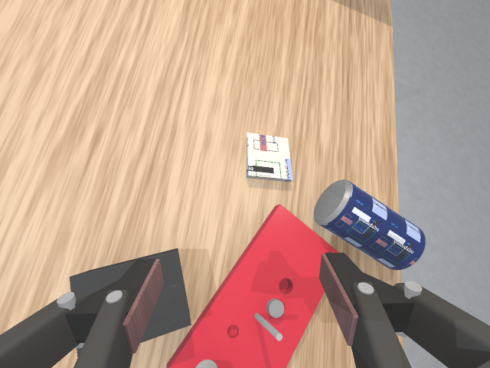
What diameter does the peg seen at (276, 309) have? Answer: 0.7 in.
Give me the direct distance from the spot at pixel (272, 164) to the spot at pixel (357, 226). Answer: 5.0 in.
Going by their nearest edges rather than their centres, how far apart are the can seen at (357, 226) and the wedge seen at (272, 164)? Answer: 1.8 in.
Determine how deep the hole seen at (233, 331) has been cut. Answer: 0.2 in.
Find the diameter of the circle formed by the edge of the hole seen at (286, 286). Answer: 0.7 in.
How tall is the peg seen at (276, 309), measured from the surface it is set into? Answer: 0.3 in.
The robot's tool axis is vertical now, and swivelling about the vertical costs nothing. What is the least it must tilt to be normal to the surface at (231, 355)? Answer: 0°.
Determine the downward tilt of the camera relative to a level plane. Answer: 69°.
